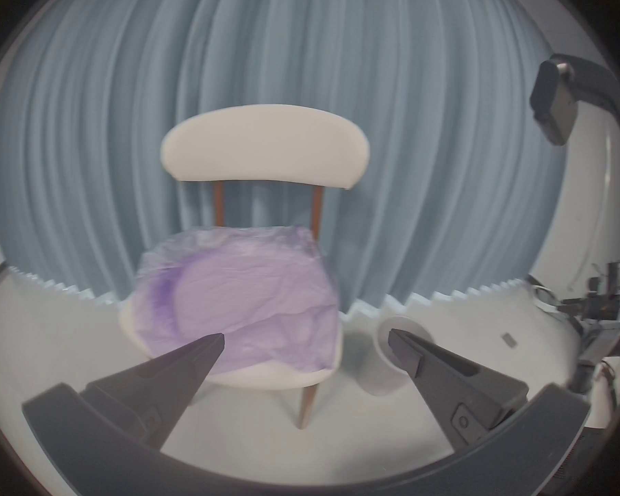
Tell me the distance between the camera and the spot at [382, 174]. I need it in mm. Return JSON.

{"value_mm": 506}

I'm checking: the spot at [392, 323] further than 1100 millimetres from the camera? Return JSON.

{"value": false}

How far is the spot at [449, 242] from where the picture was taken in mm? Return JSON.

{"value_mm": 765}

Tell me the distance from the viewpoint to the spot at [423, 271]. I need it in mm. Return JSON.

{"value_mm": 761}

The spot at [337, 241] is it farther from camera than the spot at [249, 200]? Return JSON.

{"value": true}

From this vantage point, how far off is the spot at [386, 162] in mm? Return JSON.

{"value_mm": 487}

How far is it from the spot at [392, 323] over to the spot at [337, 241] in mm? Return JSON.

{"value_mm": 369}

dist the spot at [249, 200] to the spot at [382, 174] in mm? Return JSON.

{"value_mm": 430}

